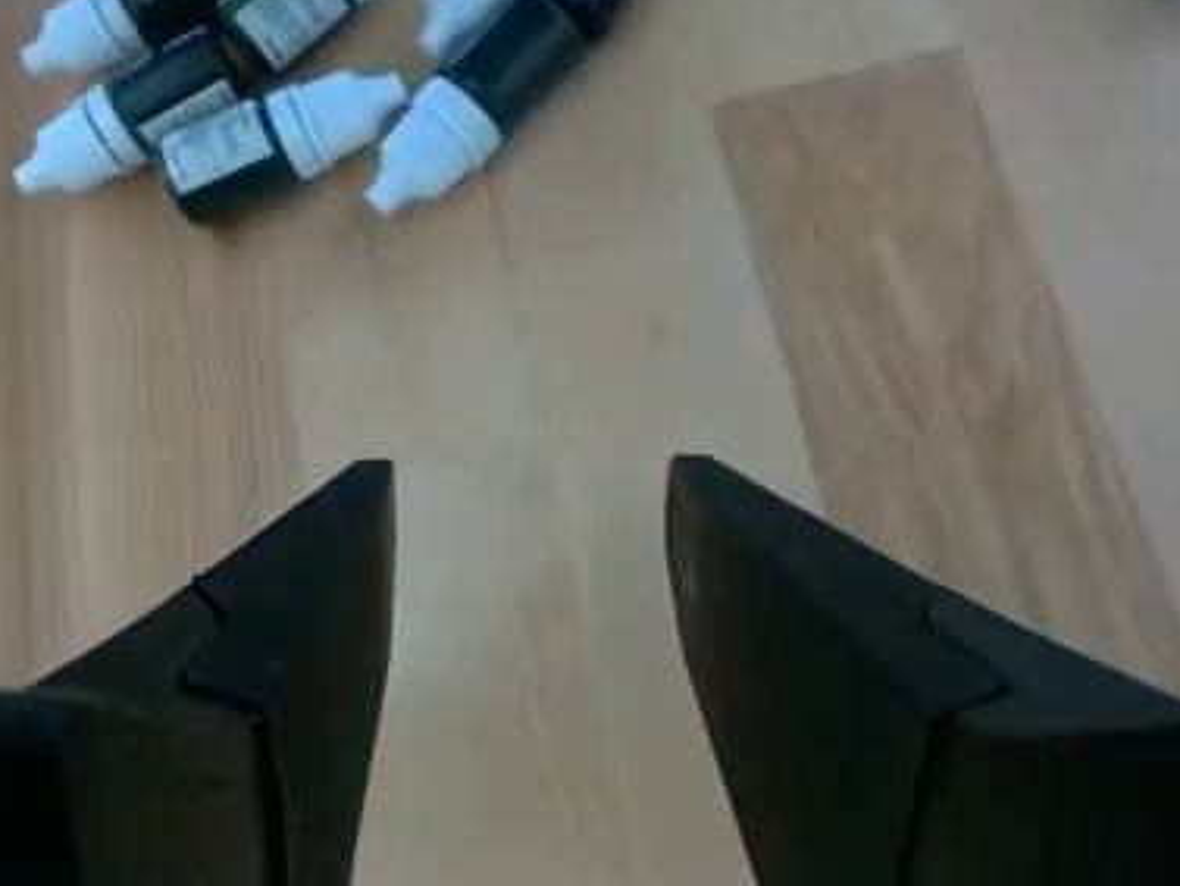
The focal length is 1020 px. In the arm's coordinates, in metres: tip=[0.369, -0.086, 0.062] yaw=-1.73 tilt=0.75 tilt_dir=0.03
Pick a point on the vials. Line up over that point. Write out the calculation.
Vials: at (283, 57)
Spot straight below the gripper: (573, 593)
Error right in the image: about -0.051 m
Error up in the image: about 0.100 m
Image right, in the arm's axes = (cos(yaw), sin(yaw)) = (cos(-1.73), sin(-1.73)) = (-0.159, -0.987)
Image up, in the arm's axes = (-sin(yaw), cos(yaw)) = (0.987, -0.159)
Move = error right * image right + error up * image up = -0.051 * (-0.159, -0.987) + 0.100 * (0.987, -0.159) = (0.107, 0.034) m
Target = tip + move = (0.369, -0.086) + (0.107, 0.034) = (0.476, -0.052) m
Length of the move = sqrt(0.107^2 + 0.034^2) = 0.112 m
Lined up to begin with (within 0.02 m)? 0.112 >= 0.02, so no
